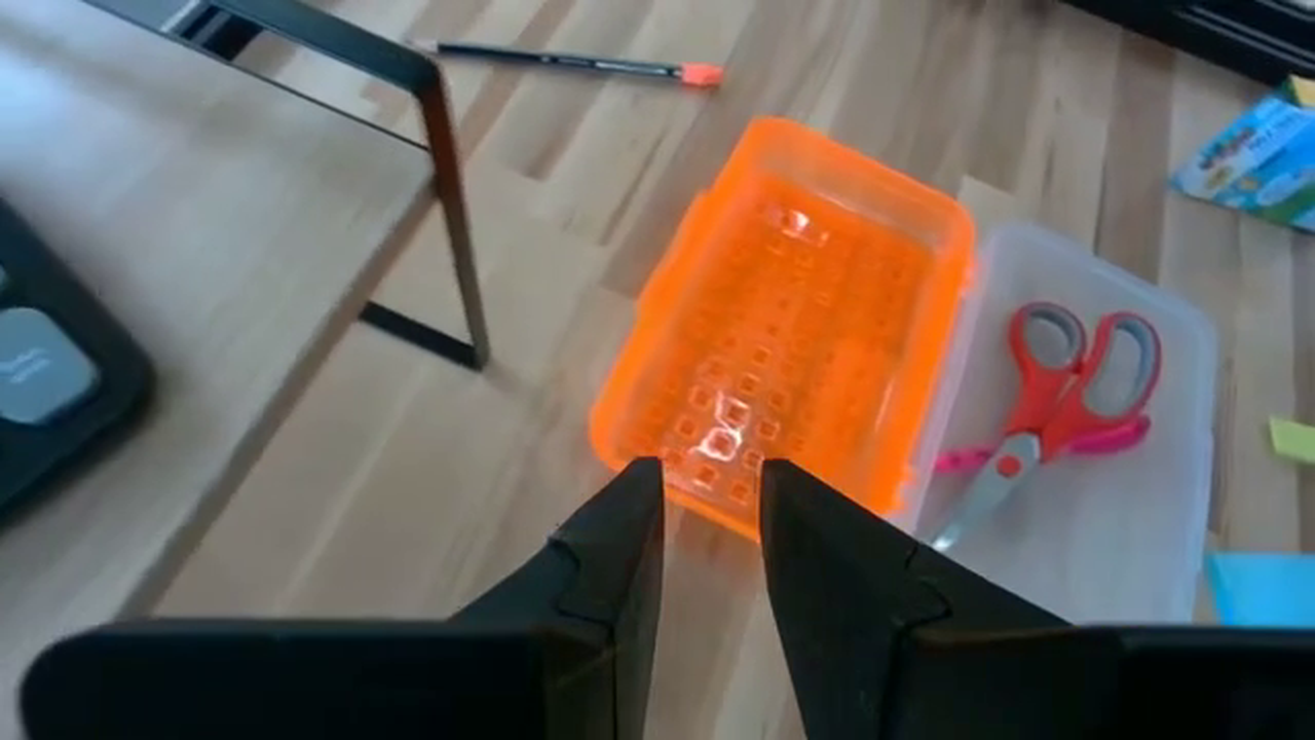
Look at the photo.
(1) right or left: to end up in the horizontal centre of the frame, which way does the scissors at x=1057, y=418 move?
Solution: left
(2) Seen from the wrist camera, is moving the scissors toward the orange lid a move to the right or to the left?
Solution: left
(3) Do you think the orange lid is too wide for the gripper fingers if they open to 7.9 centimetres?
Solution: yes
